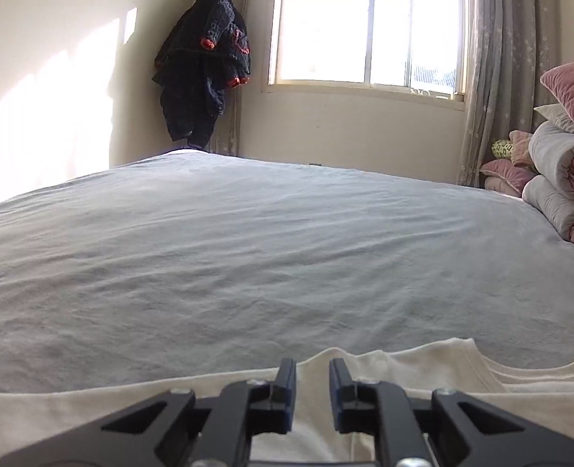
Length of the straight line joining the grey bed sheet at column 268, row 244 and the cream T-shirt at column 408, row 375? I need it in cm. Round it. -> 29 cm
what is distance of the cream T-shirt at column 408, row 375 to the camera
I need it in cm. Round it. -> 21 cm
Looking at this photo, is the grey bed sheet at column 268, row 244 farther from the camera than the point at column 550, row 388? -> yes
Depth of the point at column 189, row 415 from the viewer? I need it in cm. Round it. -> 8 cm
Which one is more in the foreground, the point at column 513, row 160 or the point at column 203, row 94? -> the point at column 513, row 160
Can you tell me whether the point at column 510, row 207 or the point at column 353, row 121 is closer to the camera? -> the point at column 510, row 207
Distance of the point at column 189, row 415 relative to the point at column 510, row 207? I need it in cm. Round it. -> 114 cm
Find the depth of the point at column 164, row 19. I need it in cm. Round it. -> 206 cm
